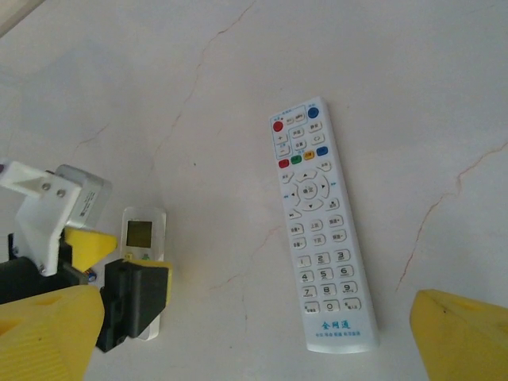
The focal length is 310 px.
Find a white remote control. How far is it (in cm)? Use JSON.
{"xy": [336, 305], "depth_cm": 20.5}
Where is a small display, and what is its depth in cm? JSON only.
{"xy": [138, 229], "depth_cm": 32.3}
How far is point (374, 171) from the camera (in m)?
0.225
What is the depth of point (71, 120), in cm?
44.5
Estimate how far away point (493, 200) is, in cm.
18.8
